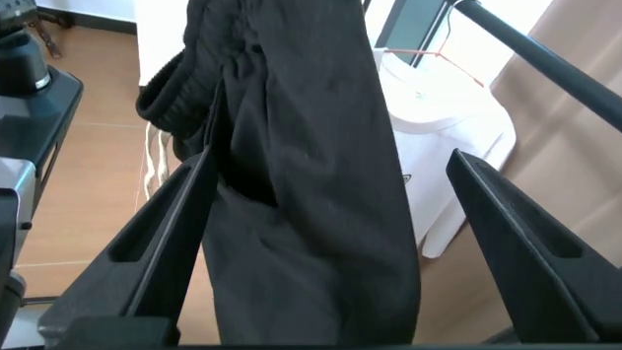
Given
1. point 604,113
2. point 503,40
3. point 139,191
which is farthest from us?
point 139,191

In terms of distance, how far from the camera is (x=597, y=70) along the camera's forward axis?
0.500 metres

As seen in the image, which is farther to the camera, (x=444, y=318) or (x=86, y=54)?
(x=86, y=54)

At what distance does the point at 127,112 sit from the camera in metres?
1.785

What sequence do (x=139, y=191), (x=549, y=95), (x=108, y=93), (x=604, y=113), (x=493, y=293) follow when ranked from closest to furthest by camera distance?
(x=604, y=113) < (x=549, y=95) < (x=493, y=293) < (x=139, y=191) < (x=108, y=93)

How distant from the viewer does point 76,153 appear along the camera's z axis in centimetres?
146.0

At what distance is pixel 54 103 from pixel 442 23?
112.9 cm

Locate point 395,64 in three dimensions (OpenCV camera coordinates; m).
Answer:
(0.146, -0.189, 0.542)

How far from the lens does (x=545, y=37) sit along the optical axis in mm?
560

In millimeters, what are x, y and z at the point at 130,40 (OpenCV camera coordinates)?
(-1285, -958, 2245)

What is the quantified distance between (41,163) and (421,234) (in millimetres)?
732

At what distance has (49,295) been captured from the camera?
3.353ft

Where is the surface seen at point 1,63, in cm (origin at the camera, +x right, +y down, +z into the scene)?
(-44.3, -15.9, 44.8)

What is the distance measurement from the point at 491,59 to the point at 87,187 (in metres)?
1.533

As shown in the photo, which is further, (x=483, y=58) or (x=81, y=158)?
(x=81, y=158)

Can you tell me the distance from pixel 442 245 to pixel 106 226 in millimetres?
1243

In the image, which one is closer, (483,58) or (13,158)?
(13,158)

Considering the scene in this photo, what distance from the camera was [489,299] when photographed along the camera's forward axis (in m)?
0.715

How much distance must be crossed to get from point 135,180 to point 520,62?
151.0 cm

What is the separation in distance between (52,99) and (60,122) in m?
0.047

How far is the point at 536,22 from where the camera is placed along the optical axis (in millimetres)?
567

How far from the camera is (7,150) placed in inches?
16.98

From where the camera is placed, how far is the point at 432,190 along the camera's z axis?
688mm
